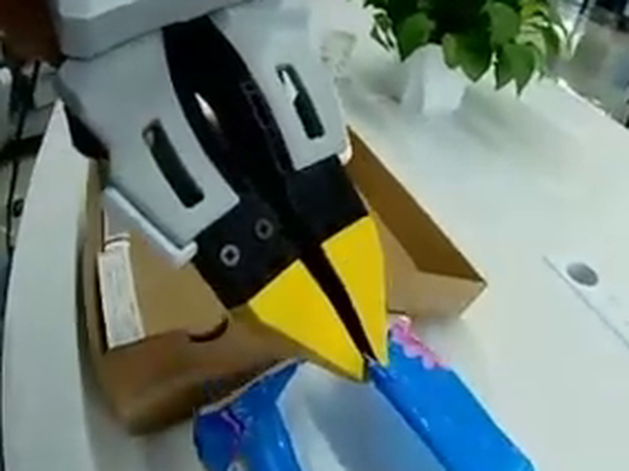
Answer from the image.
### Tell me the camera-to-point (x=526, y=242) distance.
~20.0 inches

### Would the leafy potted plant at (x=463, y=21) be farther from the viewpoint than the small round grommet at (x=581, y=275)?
yes

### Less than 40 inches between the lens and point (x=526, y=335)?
yes

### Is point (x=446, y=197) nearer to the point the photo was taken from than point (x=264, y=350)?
no

